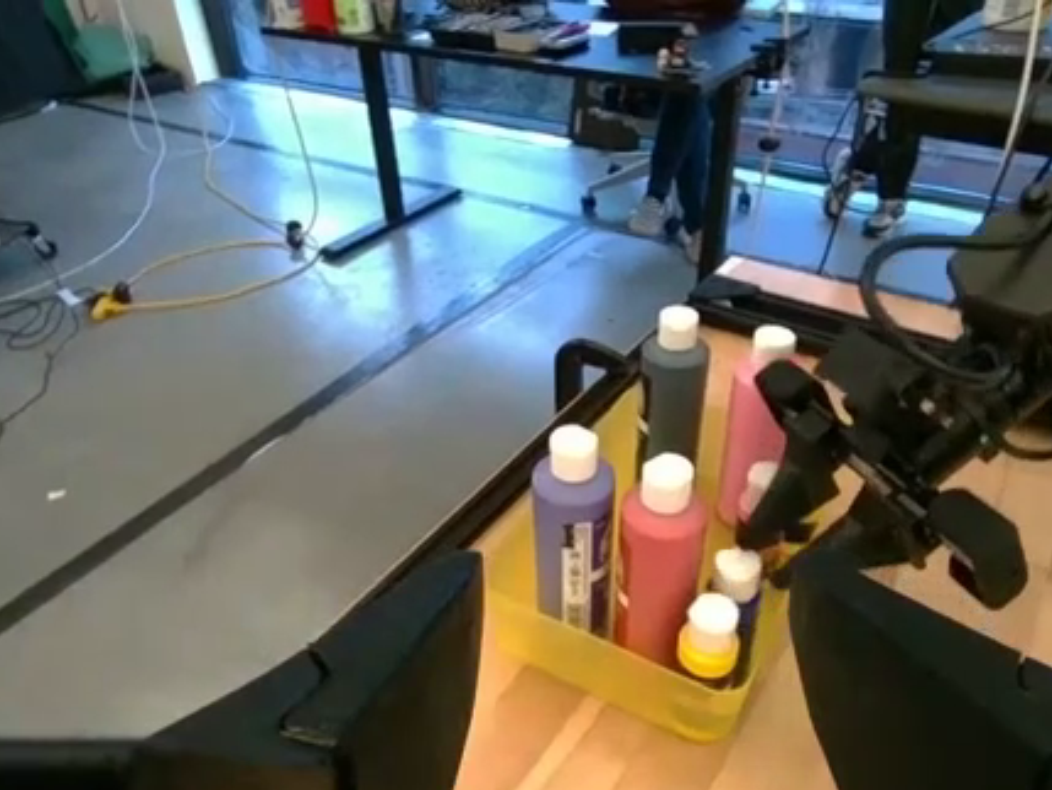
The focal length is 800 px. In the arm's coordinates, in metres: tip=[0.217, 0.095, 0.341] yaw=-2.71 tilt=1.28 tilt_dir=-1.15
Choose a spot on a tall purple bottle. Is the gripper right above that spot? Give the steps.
Tall purple bottle: at (572, 477)
Where the gripper would land: below the picture
Error right in the picture ≈ -0.001 m
Error up in the picture ≈ 0.278 m
Picture right, in the arm's axes = (cos(yaw), sin(yaw)) = (cos(-2.71), sin(-2.71)) = (-0.908, -0.418)
Picture up, in the arm's axes = (-sin(yaw), cos(yaw)) = (0.418, -0.908)
Move = error right × picture right + error up × picture up = -0.001 × (-0.908, -0.418) + 0.278 × (0.418, -0.908) = (0.117, -0.252) m
New position = tip + move = (0.217, 0.095) + (0.117, -0.252) = (0.334, -0.157) m
Distance to move = √(0.117² + (-0.252)²) = 0.278 m
Lined up (within 0.02 m)? 0.278 ≥ 0.02, so no
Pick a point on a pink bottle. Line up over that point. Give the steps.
Pink bottle: at (660, 513)
Where the gripper would land: below the picture
Error right in the picture ≈ 0.046 m
Error up in the picture ≈ 0.251 m
Picture right, in the arm's axes = (cos(yaw), sin(yaw)) = (cos(-2.71), sin(-2.71)) = (-0.908, -0.418)
Picture up, in the arm's axes = (-sin(yaw), cos(yaw)) = (0.418, -0.908)
Move = error right × picture right + error up × picture up = 0.046 × (-0.908, -0.418) + 0.251 × (0.418, -0.908) = (0.063, -0.247) m
New position = tip + move = (0.217, 0.095) + (0.063, -0.247) = (0.280, -0.152) m
Distance to move = √(0.063² + (-0.247)²) = 0.255 m
Lined up before moving (within 0.02 m)? 0.255 ≥ 0.02, so no
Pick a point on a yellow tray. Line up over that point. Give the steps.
Yellow tray: at (692, 710)
Where the gripper would land: below the picture
Error right in the picture ≈ 0.069 m
Error up in the picture ≈ 0.200 m
Picture right, in the arm's axes = (cos(yaw), sin(yaw)) = (cos(-2.71), sin(-2.71)) = (-0.908, -0.418)
Picture up, in the arm's axes = (-sin(yaw), cos(yaw)) = (0.418, -0.908)
Move = error right × picture right + error up × picture up = 0.069 × (-0.908, -0.418) + 0.200 × (0.418, -0.908) = (0.021, -0.210) m
New position = tip + move = (0.217, 0.095) + (0.021, -0.210) = (0.238, -0.115) m
Distance to move = √(0.021² + (-0.210)²) = 0.211 m
Lined up before moving (within 0.02 m)? 0.211 ≥ 0.02, so no
